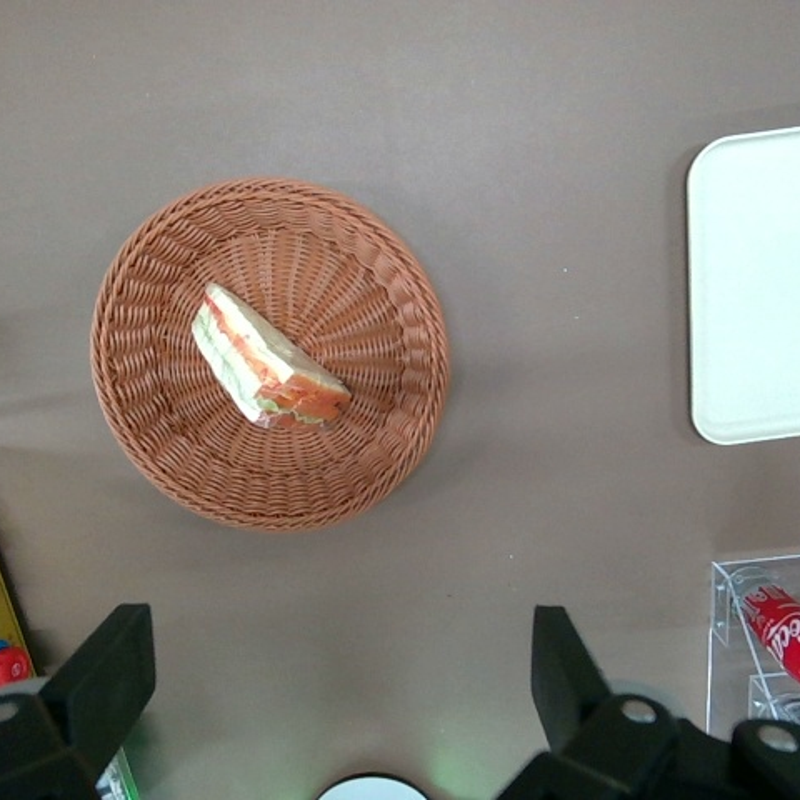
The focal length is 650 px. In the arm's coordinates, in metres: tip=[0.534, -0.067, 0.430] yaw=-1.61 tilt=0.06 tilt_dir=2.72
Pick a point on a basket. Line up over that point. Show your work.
Basket: pixel (157, 452)
Going straight down, the gripper lands at: (390, 362)
Error right in the picture ≈ -0.202 m
Error up in the picture ≈ -0.072 m
Picture right, in the arm's axes = (cos(yaw), sin(yaw)) = (cos(-1.61), sin(-1.61)) = (-0.039, -0.999)
Picture up, in the arm's axes = (-sin(yaw), cos(yaw)) = (0.999, -0.039)
Move = error right × picture right + error up × picture up = -0.202 × (-0.039, -0.999) + (-0.072) × (0.999, -0.039) = (-0.064, 0.205) m
Goal = tip + move = (0.534, -0.067) + (-0.064, 0.205) = (0.470, 0.138) m
Length of the move = √((-0.064)² + 0.205²) = 0.215 m
Lined up to begin with (within 0.02 m)? 0.215 ≥ 0.02, so no
